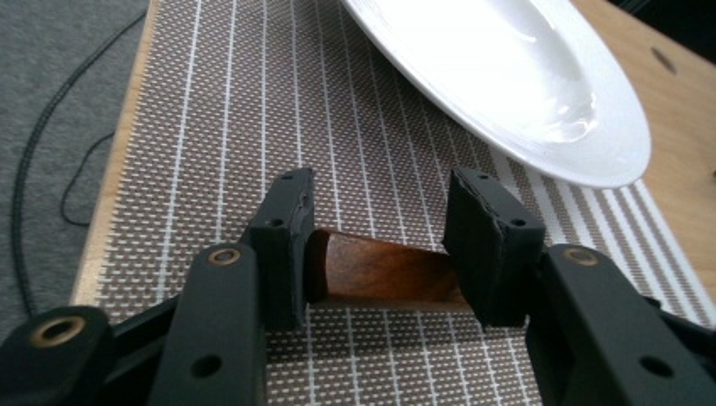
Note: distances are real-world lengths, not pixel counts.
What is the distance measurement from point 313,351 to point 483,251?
0.053 meters

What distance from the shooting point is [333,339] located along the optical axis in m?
0.105

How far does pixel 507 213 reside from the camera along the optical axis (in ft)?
0.262

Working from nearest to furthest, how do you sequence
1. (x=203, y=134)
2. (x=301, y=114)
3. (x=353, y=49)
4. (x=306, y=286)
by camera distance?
(x=306, y=286) → (x=203, y=134) → (x=301, y=114) → (x=353, y=49)

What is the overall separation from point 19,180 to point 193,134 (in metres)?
0.727

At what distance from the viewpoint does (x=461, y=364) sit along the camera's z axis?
4.70 inches

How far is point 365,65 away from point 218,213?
4.09 inches

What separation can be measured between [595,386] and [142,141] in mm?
120

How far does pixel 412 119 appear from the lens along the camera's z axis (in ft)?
0.556

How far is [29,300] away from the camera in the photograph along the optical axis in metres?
0.557

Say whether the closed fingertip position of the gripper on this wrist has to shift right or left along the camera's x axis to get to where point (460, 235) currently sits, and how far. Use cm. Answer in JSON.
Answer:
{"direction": "right", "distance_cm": 1.7}

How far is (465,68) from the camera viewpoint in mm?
201

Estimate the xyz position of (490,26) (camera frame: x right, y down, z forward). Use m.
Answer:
(0.086, -0.115, 0.237)

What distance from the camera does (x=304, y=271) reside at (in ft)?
0.283

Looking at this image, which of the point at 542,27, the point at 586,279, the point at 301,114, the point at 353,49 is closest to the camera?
the point at 586,279

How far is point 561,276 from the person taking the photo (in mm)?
66

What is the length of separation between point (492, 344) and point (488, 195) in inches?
2.65

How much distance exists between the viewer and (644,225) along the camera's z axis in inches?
8.83

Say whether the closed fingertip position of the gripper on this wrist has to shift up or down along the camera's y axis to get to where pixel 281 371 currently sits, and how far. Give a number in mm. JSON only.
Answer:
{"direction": "down", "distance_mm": 42}

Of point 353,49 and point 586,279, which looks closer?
point 586,279

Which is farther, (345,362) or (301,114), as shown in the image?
(301,114)

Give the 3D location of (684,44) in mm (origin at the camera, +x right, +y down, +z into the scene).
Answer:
(1131, -548, 1263)

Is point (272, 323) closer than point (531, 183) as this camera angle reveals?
Yes

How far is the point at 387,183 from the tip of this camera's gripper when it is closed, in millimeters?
33

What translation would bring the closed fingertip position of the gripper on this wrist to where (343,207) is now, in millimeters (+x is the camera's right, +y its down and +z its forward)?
(-15, -1, 16)

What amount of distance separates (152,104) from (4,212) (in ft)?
2.290

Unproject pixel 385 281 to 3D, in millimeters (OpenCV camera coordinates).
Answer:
(7, 19, 89)
